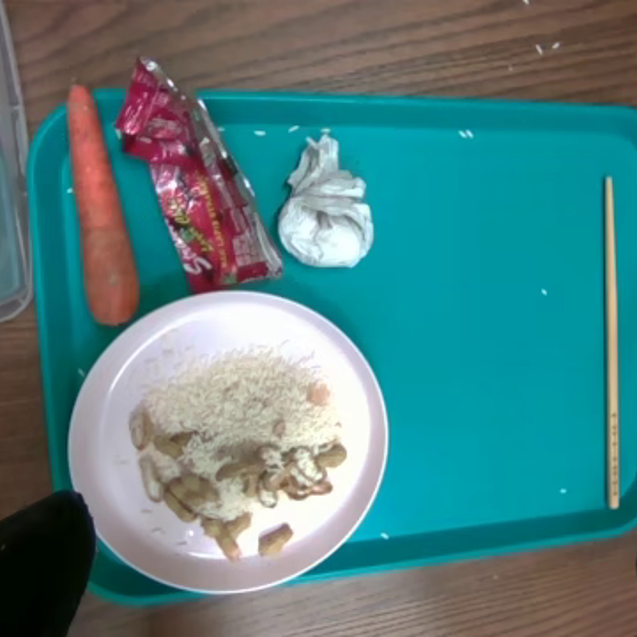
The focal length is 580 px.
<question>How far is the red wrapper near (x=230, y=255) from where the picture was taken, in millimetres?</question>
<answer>The red wrapper near (x=230, y=255) sits about 335 mm away.</answer>
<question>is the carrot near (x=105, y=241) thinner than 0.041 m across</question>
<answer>yep</answer>
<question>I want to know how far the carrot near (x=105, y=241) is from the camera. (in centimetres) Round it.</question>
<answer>About 31 cm from the camera.</answer>
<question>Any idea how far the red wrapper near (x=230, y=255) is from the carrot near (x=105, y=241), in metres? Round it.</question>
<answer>Roughly 0.07 m.</answer>
